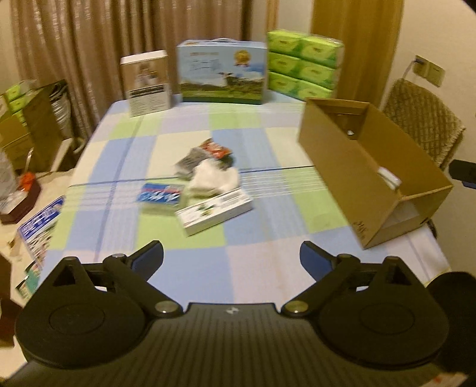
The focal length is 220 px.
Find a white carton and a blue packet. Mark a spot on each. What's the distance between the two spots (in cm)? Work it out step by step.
White carton: pixel (214, 210), depth: about 37.2 cm
Blue packet: pixel (160, 193), depth: about 38.9 cm
Difference in the image plane: about 10.4 cm
Depth difference = 38.9 - 37.2 = 1.7 cm
Straight-line distance = sqrt(difference in the image plane^2 + depth difference^2) = sqrt(10.4^2 + 1.7^2) = 10.5 cm
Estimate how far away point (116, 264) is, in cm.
8.5
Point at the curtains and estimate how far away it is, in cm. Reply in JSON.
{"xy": [89, 44], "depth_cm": 106.7}
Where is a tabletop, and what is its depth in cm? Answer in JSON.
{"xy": [262, 262], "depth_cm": 33.4}
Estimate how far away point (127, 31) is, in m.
1.082
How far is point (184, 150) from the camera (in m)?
0.530
